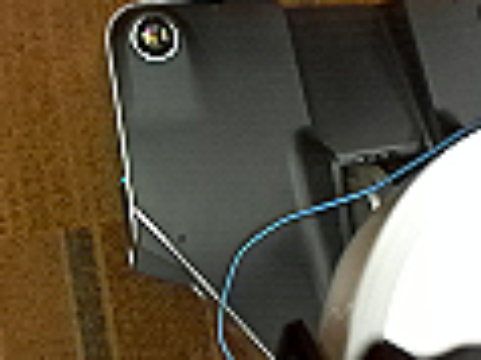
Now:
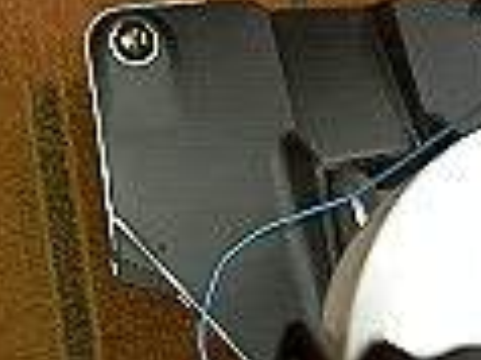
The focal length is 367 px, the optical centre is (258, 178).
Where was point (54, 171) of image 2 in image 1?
[90, 319]
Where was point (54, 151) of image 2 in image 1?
[90, 298]
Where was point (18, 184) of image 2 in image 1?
[55, 334]
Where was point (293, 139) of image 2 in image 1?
moved
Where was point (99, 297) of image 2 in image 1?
out of view
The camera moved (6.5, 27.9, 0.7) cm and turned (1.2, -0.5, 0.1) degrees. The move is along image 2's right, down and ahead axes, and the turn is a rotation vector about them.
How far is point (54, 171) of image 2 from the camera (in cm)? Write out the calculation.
Same point in image 1: (90, 319)
Lens distortion: small
With the camera's turn undone = (90, 319) rotated by (-1.2, 0.5, -0.1) degrees = (93, 328)
Shift in y = 328 − 171 = 157 px
Pixels from centre = 328 − 178 = 150 px
Depth = (focal length × move down − pixels from centre × move ahead) ÷ shift = (367 × 27.9 − 150 × 0.7) ÷ 157 = (10239.3 − 105) ÷ 157 = 10134.3 ÷ 157 = 64.5 cm
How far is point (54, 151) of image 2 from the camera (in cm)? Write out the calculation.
Same point in image 1: (90, 298)
Lens distortion: small
With the camera's turn undone = (90, 298) rotated by (-1.2, 0.5, -0.1) degrees = (93, 306)
Shift in y = 306 − 151 = 155 px
Pixels from centre = 306 − 178 = 128 px
Depth = (focal length × move down − pixels from centre × move ahead) ÷ shift = (367 × 27.9 − 128 × 0.7) ÷ 155 = (10239.3 − 89.6) ÷ 155 = 10149.7 ÷ 155 = 65.5 cm
